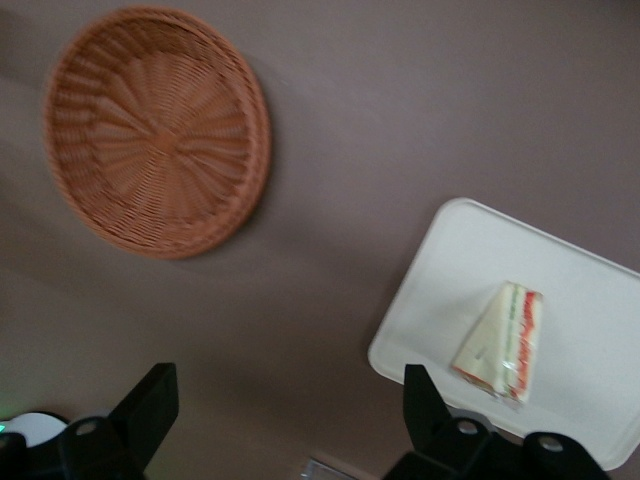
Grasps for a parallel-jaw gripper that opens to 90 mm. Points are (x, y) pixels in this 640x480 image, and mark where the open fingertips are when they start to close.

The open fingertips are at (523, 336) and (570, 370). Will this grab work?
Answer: No

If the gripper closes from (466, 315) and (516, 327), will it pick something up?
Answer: No

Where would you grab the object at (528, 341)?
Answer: [[489, 345], [539, 357]]

